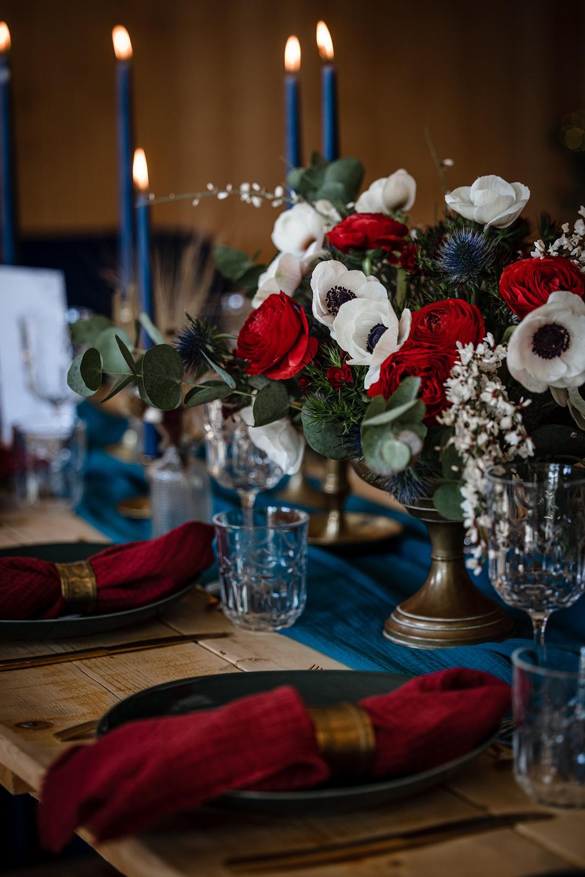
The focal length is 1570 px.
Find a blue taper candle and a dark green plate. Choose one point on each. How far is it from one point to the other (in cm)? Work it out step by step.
Blue taper candle: pixel (143, 268), depth ≈ 153.7 cm
Dark green plate: pixel (311, 694), depth ≈ 105.3 cm
Gap across the image ≈ 37.4 cm
Depth gap = 153.7 - 105.3 = 48.4 cm
Straight-line distance = √(gap across the image² + depth gap²) = √(37.4² + 48.4²) = 61.2 cm
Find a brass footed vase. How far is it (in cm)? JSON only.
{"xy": [443, 592], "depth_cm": 120.3}
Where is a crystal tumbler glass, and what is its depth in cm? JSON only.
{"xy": [262, 566], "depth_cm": 122.1}
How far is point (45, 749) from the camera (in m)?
1.01
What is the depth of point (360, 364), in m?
1.12
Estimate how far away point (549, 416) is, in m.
1.15
